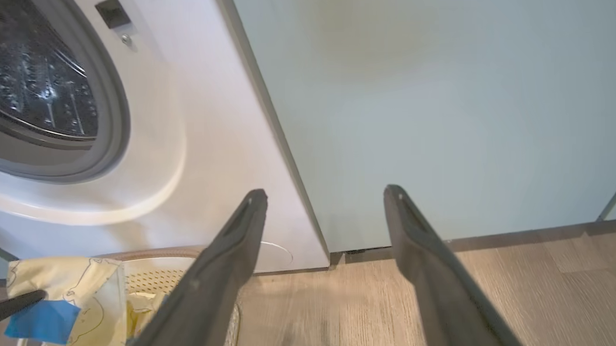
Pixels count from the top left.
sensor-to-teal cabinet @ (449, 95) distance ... 259 millimeters.
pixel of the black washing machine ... Not in frame.
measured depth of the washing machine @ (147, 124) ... 323 millimeters.
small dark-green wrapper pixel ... Small dark-green wrapper not found.
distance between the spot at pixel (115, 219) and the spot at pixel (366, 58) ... 429 millimeters.
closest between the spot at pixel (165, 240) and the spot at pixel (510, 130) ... The spot at pixel (510, 130).
